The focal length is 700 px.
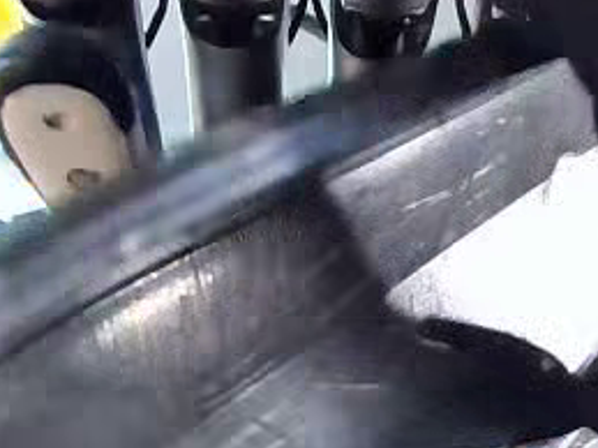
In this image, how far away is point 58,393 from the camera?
0.398ft

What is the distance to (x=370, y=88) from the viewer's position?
10.6 centimetres

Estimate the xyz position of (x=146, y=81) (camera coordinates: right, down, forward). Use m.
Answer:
(-0.024, -0.022, 0.119)

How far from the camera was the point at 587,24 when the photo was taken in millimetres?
69

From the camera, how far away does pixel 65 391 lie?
12.1 centimetres

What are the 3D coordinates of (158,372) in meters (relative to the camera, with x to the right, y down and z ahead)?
(-0.024, 0.025, 0.121)

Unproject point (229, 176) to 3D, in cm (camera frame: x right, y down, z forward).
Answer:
(-1.0, -0.7, 10.6)

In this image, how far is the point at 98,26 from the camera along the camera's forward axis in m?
0.109

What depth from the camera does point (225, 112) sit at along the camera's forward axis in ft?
0.415

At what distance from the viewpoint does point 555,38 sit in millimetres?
73

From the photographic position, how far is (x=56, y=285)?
113 millimetres

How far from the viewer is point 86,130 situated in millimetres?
109
